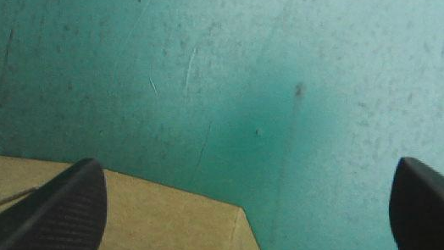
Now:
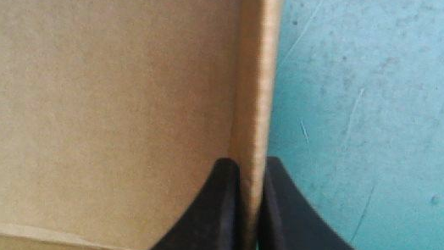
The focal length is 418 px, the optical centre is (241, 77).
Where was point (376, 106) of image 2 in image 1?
[207, 61]
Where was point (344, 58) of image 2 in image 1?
[179, 25]
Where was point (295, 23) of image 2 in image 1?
[139, 0]
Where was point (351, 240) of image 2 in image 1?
[195, 170]
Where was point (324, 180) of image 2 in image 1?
[171, 124]
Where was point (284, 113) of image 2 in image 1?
[136, 72]
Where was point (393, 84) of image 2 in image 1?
[219, 43]
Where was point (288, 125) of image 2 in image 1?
[140, 81]
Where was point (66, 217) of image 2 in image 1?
out of view
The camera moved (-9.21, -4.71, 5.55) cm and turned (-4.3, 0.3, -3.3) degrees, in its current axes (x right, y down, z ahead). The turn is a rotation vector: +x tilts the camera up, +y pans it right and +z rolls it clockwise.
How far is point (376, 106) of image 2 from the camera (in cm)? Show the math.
Same point in image 1: (207, 61)
Lens distortion: small
Without the rotation = (207, 61) rotated by (4.3, -0.3, 3.3) degrees = (206, 27)
Shift in x = 206 - 376 = -170 px
Pixels from centre = 206 - 241 = -35 px
Depth = (focal length * move right - pixels from centre * move ahead) / shift = (418 * (-9.21) - (-35) * 5.55) / (-170) = (-3849.78 - (-194.25)) / (-170) = -3655.53 / (-170) = 21.5 cm
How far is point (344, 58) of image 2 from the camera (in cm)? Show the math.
Same point in image 1: (179, 25)
Lens distortion: small
Without the rotation = (179, 25) rotated by (4.3, -0.3, 3.3) degrees = (180, -11)
Shift in x = 180 - 344 = -164 px
Pixels from centre = 180 - 241 = -61 px
Depth = (focal length * move right - pixels from centre * move ahead) / shift = (418 * (-9.21) - (-61) * 5.55) / (-164) = (-3849.78 - (-338.55)) / (-164) = -3511.23 / (-164) = 21.4 cm
